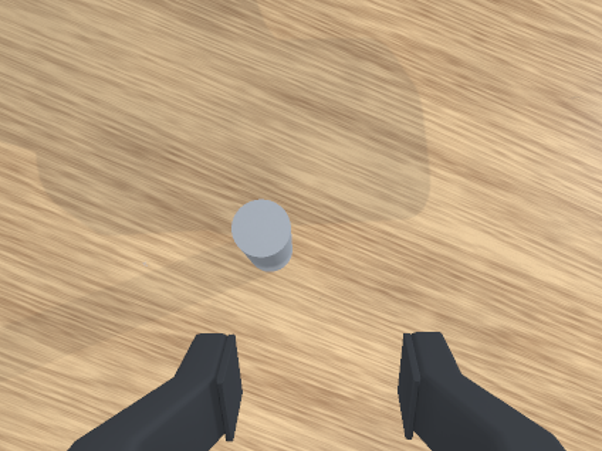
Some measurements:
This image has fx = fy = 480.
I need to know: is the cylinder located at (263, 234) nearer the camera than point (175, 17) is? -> yes
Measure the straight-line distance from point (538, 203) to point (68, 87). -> 22.6 cm
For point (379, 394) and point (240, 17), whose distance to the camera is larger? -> point (240, 17)
